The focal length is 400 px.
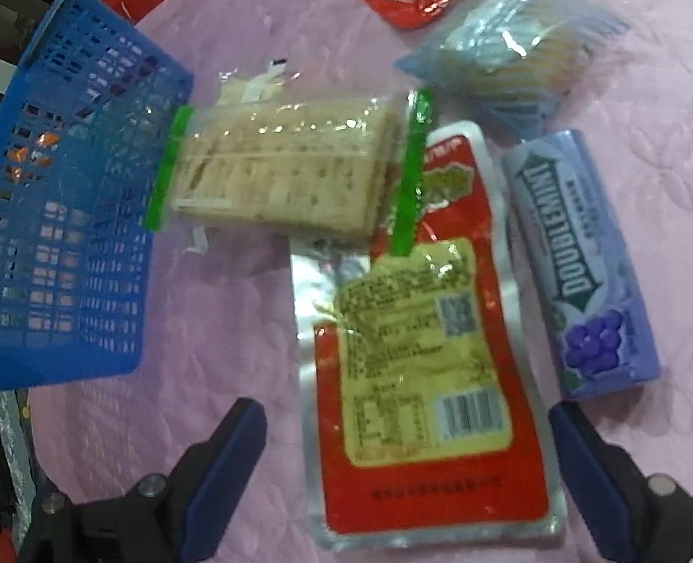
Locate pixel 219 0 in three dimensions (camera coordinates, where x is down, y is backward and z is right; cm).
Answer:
(-20.5, -22.8, -10.2)

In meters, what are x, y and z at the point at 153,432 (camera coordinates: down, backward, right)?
(0.077, -0.181, -0.105)

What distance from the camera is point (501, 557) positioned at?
0.09 metres

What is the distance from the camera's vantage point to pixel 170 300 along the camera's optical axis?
18.3 cm

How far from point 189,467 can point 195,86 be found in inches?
8.46

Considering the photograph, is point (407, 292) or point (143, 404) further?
point (143, 404)

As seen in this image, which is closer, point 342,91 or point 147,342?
point 342,91

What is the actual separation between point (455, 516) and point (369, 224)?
9.1 centimetres

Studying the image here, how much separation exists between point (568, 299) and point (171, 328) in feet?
0.56

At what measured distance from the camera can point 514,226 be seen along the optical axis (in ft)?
0.33

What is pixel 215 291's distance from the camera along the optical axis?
16.3cm

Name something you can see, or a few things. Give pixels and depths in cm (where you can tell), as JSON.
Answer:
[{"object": "gum box", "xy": [585, 271], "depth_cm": 8.1}, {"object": "red pouch", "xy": [436, 374], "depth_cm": 10.6}, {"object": "blue basket", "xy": [62, 219]}]

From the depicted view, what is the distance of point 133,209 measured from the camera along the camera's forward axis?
19.1 cm

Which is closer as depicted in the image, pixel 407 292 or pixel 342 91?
pixel 407 292

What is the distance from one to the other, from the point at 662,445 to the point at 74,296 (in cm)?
23.7

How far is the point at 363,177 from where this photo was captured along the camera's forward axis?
0.12 metres

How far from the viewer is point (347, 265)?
126mm

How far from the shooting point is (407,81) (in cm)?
13.1
